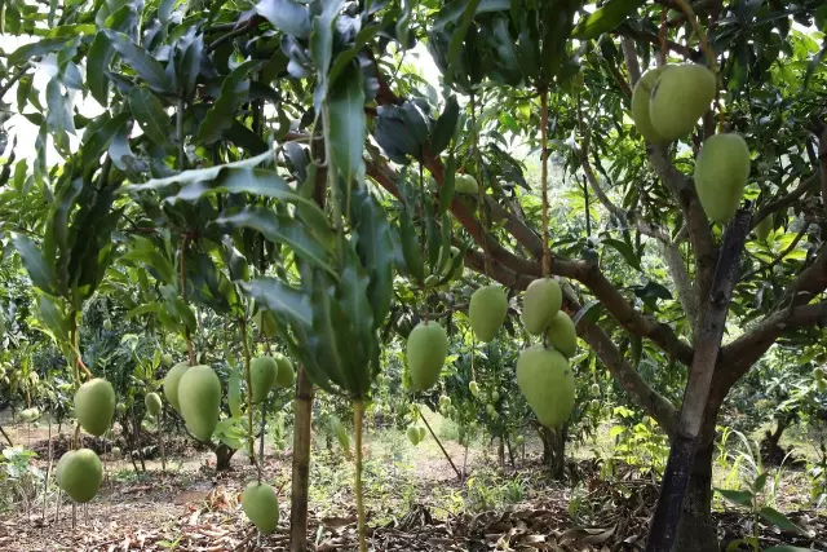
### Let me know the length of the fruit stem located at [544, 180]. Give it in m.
0.27 meters

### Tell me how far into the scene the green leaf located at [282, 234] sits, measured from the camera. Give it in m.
1.10 meters

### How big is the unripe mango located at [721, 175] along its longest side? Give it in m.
0.12 meters

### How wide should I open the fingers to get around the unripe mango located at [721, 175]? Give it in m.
0.07 meters

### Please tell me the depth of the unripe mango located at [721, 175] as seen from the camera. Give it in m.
1.35 meters

